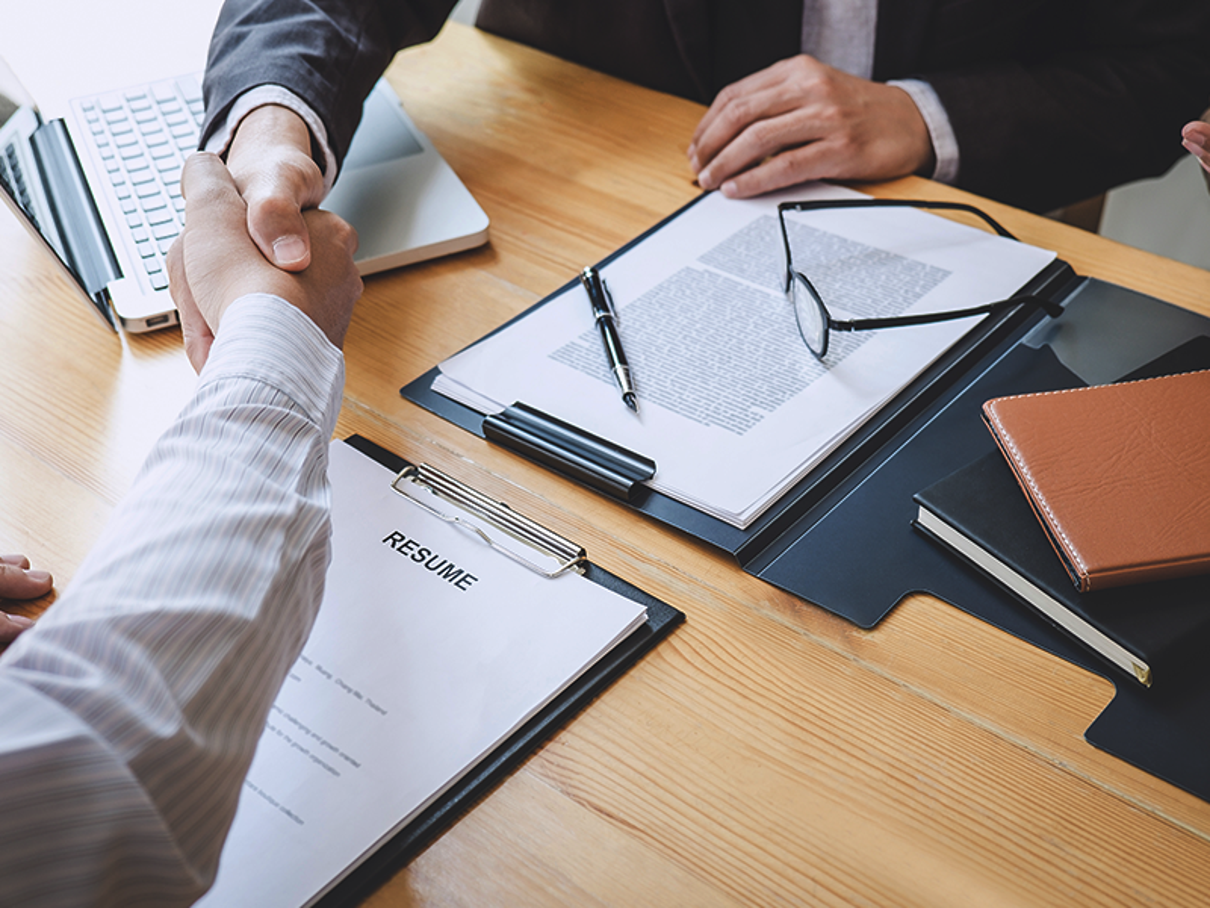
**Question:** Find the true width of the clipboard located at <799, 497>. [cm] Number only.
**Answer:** 20.0

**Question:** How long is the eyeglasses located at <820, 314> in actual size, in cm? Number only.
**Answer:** 15.5

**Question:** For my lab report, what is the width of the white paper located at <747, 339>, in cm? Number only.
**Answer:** 16.9

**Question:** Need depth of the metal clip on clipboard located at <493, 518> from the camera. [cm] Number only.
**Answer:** 64.1

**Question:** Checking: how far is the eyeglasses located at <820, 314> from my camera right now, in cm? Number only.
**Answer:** 71.8

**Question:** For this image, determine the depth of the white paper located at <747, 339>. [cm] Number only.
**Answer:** 74.1

